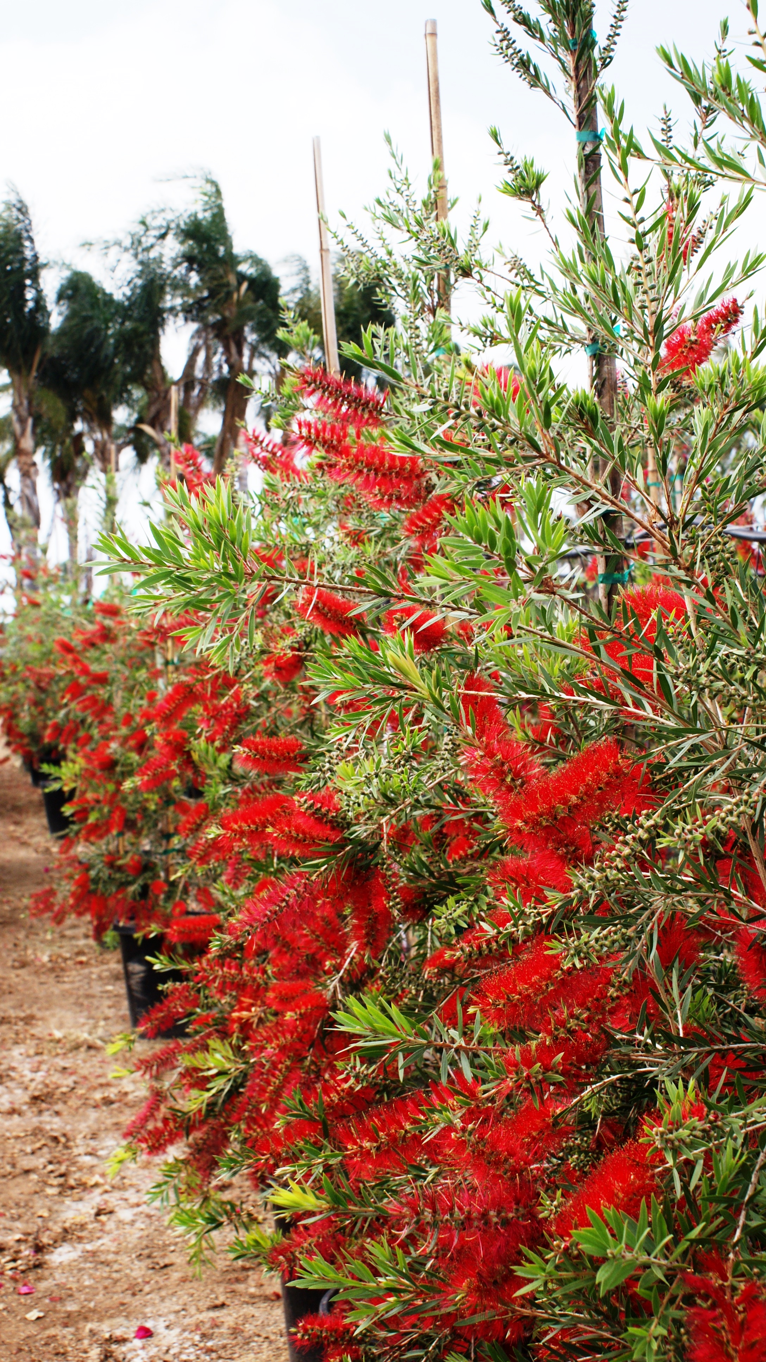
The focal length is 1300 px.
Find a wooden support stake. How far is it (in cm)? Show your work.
Pixel: (325, 268)
Opposite edges: (316, 138), (333, 372)
Apparent size = sqrt((333 - 316)^2 + (372 - 138)^2) = 235 px
Real size ≈ 61.7 cm
Depth = focal length * real size / apparent size = 1300 * 61.7 / 235 = 341.3 cm
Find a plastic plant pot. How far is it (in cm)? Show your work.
Pixel: (145, 975)
Opposite edges: (128, 925), (162, 1035)
Apparent size = sqrt((162 - 128)^2 + (1035 - 925)^2) = 115 px
Real size ≈ 39.8 cm
Depth = focal length * real size / apparent size = 1300 * 39.8 / 115 = 449.9 cm
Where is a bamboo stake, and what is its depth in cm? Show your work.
Pixel: (436, 145)
Opposite edges: (428, 19), (445, 311)
Apparent size = sqrt((445 - 428)^2 + (311 - 19)^2) = 292 px
Real size ≈ 66.2 cm
Depth = focal length * real size / apparent size = 1300 * 66.2 / 292 = 294.7 cm
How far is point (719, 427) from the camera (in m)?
1.89
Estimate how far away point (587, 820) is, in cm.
189.1
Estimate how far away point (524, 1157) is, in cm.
185.7
